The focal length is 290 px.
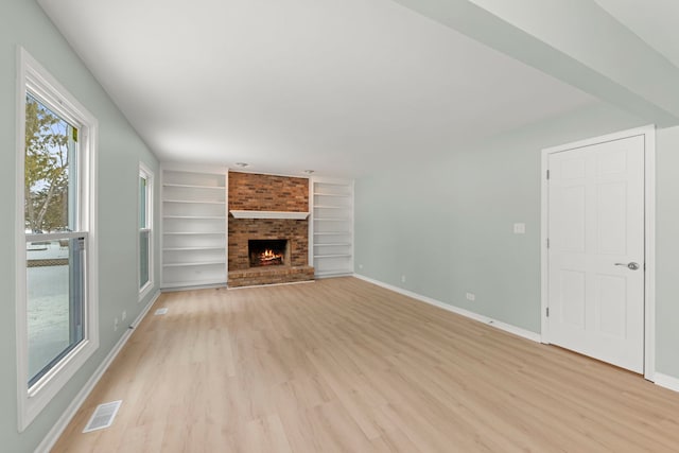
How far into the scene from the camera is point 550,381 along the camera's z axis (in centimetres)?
239

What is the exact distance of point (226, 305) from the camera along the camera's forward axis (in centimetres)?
465

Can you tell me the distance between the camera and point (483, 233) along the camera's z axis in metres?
3.92

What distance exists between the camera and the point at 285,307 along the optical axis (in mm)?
4500

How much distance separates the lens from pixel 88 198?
2256 millimetres

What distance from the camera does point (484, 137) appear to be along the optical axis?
3.80 m

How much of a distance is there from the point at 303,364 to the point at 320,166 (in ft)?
12.7

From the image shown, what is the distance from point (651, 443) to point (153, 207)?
613 cm

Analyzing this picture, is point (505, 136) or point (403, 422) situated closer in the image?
point (403, 422)

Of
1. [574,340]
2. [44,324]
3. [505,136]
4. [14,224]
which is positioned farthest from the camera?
[505,136]

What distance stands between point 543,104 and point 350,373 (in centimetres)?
310

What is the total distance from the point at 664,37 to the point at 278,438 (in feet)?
11.3

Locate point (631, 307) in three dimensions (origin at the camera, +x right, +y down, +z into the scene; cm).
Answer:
(262, 72, 256)

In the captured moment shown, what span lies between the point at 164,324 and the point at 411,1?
4232 millimetres

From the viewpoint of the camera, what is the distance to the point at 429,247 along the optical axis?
15.9 ft

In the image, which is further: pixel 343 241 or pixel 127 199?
pixel 343 241

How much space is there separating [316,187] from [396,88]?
470cm

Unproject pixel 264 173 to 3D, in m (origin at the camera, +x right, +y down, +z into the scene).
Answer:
(-1.68, -1.19, 6.42)

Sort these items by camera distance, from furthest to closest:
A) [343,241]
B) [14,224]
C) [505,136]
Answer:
[343,241], [505,136], [14,224]

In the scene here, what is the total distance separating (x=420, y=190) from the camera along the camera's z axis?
505 centimetres

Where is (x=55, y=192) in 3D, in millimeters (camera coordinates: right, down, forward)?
(-1930, -231, 1942)

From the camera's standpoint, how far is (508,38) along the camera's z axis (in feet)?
4.21

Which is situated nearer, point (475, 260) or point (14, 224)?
point (14, 224)
